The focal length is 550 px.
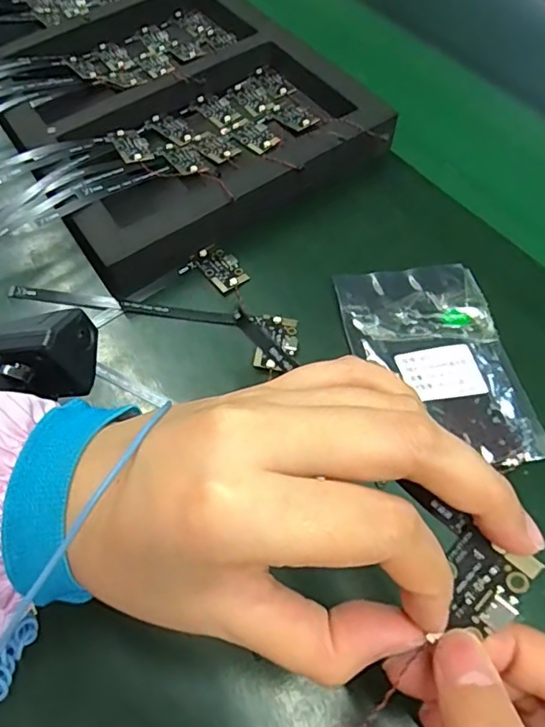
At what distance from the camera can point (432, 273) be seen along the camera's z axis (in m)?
0.341

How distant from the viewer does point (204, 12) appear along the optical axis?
1.533 feet

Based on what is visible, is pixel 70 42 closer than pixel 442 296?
No

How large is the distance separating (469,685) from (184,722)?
13.6 centimetres

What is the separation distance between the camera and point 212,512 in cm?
13.2

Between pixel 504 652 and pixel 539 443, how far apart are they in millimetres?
146

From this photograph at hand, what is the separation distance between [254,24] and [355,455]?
39.8 cm

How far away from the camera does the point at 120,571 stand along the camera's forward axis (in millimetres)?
157

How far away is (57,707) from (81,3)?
0.553 m

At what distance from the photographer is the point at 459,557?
17.0 cm

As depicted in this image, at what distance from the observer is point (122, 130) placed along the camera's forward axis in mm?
369

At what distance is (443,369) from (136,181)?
0.219 meters

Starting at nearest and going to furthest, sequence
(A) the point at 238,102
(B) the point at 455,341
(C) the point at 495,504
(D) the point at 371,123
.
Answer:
(C) the point at 495,504
(B) the point at 455,341
(D) the point at 371,123
(A) the point at 238,102

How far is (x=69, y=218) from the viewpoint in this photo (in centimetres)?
31.8

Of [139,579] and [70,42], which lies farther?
[70,42]

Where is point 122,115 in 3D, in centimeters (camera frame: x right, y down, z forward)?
(-10.7, -17.8, 37.2)

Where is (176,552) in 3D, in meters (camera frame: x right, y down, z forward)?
(-0.025, 0.047, 0.142)

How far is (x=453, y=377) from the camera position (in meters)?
0.303

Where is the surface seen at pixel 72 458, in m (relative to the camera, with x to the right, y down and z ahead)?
(-0.066, 0.031, 0.179)

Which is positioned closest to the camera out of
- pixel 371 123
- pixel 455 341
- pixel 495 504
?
pixel 495 504

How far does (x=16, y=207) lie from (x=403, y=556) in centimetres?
30.1

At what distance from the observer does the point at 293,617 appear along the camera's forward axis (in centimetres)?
16.5

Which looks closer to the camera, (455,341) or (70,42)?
(455,341)
